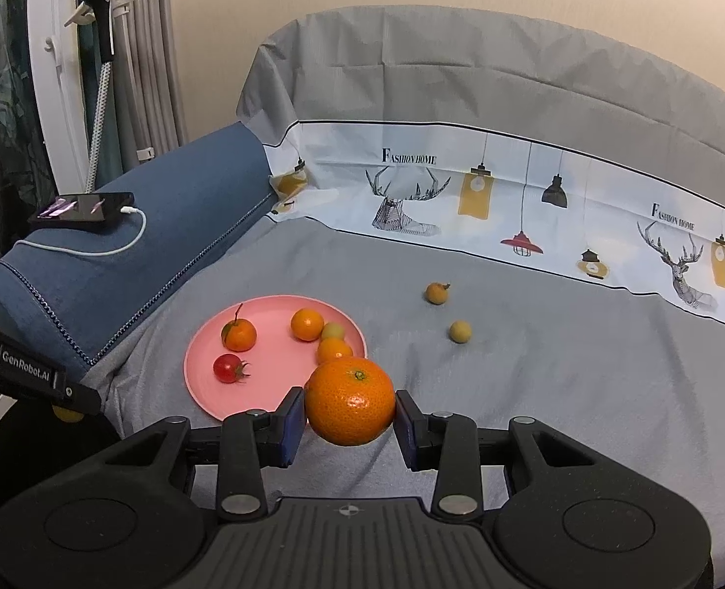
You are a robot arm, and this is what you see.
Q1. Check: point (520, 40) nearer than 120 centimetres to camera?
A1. Yep.

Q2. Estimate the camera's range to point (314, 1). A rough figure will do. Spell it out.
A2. Seventy centimetres.

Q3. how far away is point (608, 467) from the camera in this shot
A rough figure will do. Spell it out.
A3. Six centimetres.

